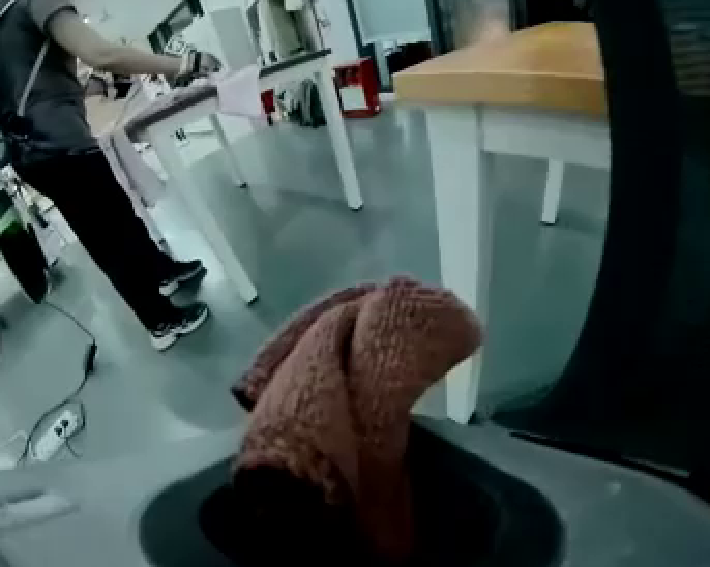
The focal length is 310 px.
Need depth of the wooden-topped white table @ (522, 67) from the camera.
About 18.3 cm.
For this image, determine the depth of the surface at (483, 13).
About 193.4 cm.
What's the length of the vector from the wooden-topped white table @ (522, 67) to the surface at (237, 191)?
About 219.4 cm.
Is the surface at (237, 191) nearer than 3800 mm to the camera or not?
Yes.
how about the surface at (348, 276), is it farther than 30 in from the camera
Yes.
